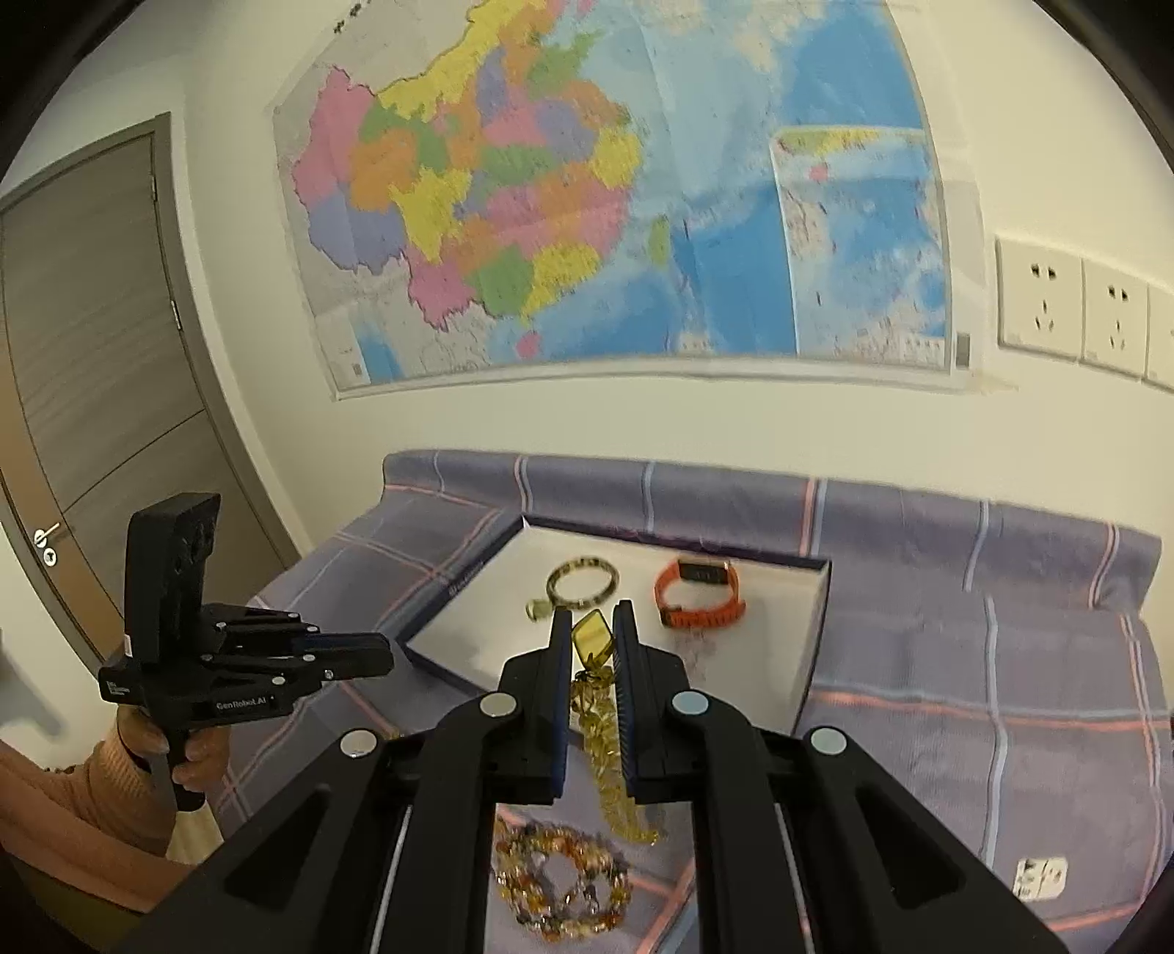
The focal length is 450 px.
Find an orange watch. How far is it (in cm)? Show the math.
Pixel: (715, 574)
Endpoints: (654, 594), (739, 594)
Span in pixels = 739 − 654 = 85 px
True span ≈ 6.7 cm
Depth = focal length × true span / span in pixels = 450 × 6.7 / 85 = 35.5 cm
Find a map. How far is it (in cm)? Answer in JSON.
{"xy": [511, 183], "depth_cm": 35.6}
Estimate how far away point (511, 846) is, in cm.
20.0
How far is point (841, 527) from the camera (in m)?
0.36
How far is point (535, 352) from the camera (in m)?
0.47
